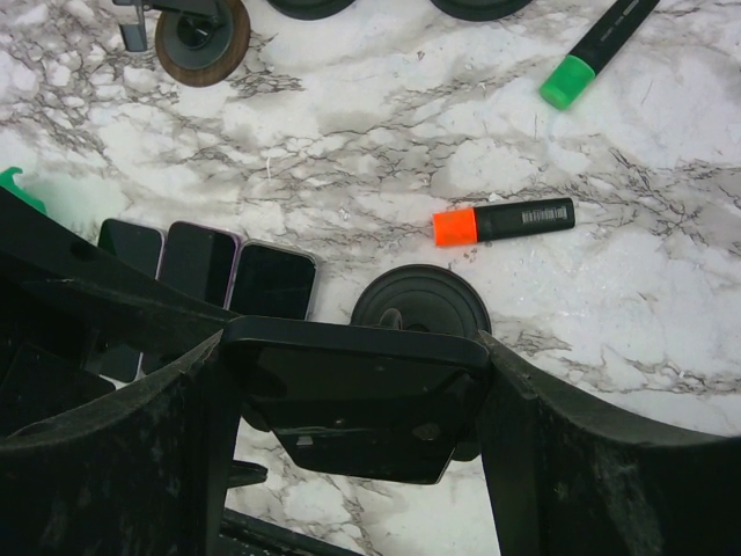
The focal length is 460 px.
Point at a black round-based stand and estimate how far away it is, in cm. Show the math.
Pixel: (419, 301)
Endpoints: (363, 291), (484, 305)
Size in pixels = sqrt((484 - 363)^2 + (305 - 291)^2) = 122 px
Physical size ≈ 9.6 cm
Depth = focal length * physical size / size in pixels = 460 * 9.6 / 122 = 36.2 cm
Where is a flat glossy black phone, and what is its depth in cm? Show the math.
Pixel: (360, 405)
Endpoints: (240, 387), (477, 414)
Size in pixels = sqrt((477 - 240)^2 + (414 - 387)^2) = 239 px
Physical size ≈ 7.0 cm
Depth = focal length * physical size / size in pixels = 460 * 7.0 / 239 = 13.5 cm
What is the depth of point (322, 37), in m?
0.39
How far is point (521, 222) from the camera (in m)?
0.34
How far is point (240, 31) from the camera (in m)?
0.40
